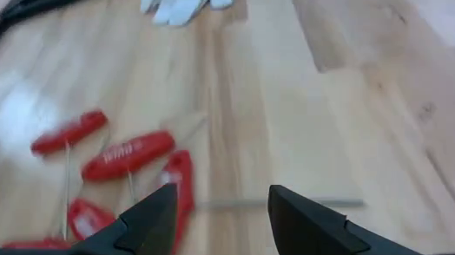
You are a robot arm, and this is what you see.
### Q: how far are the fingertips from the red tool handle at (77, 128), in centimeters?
19.4

